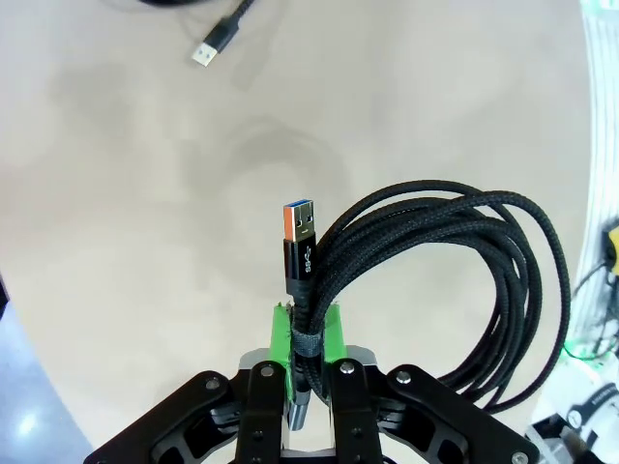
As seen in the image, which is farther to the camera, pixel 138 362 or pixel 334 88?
pixel 138 362

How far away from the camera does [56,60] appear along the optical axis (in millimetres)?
191

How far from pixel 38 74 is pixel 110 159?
100 millimetres

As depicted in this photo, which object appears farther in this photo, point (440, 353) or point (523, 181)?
point (440, 353)

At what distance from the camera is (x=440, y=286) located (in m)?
0.292

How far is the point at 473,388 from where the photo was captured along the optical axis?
15.1 centimetres

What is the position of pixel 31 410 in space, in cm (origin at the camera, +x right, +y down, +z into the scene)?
(-157.1, 97.7, 135.8)

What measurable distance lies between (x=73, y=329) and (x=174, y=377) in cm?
10.8

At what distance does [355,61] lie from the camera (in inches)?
8.72

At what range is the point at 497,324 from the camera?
0.151 metres

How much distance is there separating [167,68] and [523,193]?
0.305 meters

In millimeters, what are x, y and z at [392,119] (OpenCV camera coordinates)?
(60, -86, 239)

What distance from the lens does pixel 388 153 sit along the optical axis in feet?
0.810

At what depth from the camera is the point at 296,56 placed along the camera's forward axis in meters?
0.217

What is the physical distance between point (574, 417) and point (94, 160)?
0.816m

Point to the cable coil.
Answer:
[329,266]

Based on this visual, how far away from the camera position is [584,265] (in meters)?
0.489
